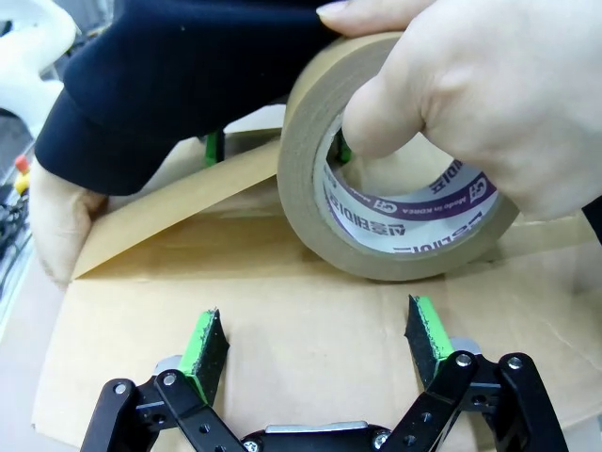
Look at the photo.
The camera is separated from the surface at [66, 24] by 0.498 m.
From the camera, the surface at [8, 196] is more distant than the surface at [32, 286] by 0.336 m.
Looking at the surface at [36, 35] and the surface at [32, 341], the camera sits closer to the surface at [32, 341].
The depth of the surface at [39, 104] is 0.458 m.
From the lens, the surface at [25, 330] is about 0.277 m away.
